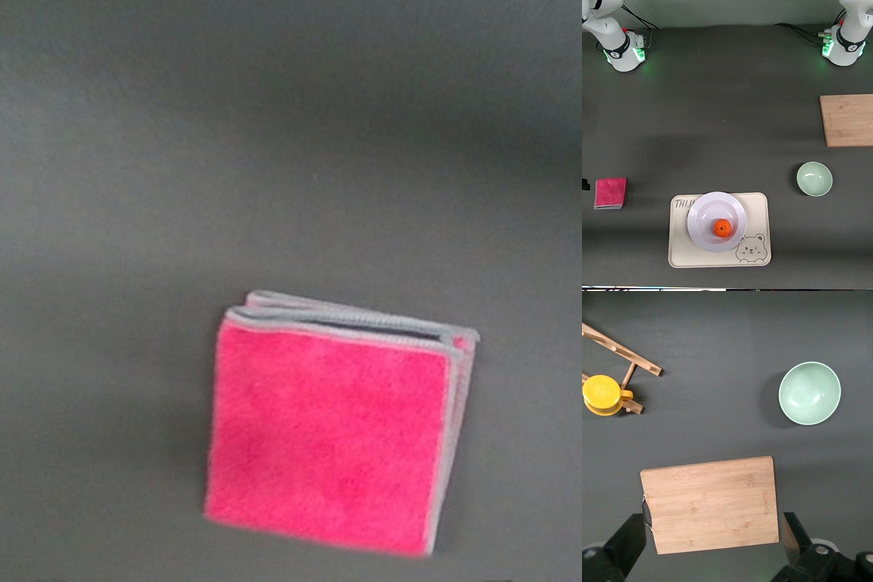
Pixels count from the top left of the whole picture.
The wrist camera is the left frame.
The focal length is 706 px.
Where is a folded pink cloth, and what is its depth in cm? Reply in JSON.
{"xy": [337, 433], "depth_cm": 35.5}
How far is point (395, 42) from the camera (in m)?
0.331
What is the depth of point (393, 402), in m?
0.348
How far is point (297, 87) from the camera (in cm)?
34.0
